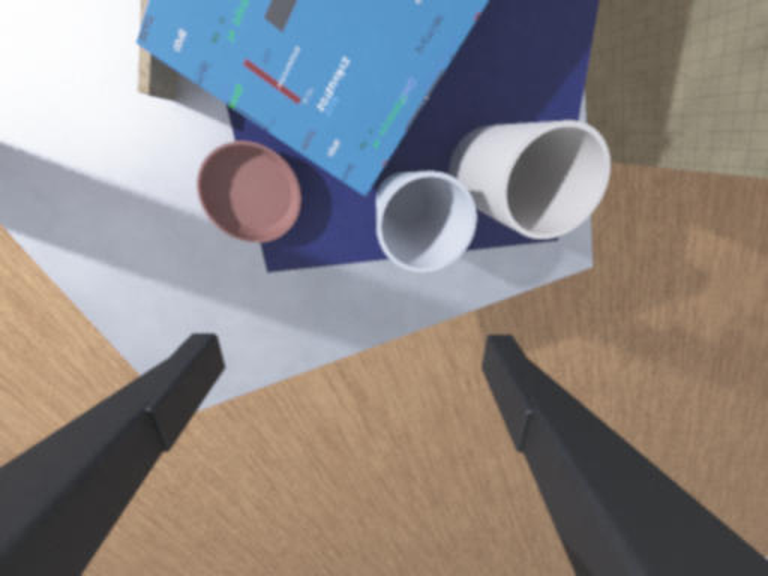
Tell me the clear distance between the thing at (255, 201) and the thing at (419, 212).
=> around 7.2 cm
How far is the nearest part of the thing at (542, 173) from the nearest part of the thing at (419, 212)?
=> around 1.5 cm
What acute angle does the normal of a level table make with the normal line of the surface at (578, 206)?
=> around 90 deg
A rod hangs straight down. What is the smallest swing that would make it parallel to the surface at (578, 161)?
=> around 0 deg
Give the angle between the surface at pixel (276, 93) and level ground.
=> around 0 deg
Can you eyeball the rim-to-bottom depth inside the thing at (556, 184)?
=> around 11.8 cm
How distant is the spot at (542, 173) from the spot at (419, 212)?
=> around 11.9 cm
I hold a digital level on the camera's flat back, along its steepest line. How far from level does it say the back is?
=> around 26 deg
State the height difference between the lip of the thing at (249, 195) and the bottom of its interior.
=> around 1.6 cm
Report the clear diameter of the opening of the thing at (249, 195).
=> around 8.5 cm
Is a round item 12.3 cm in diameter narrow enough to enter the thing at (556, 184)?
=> no
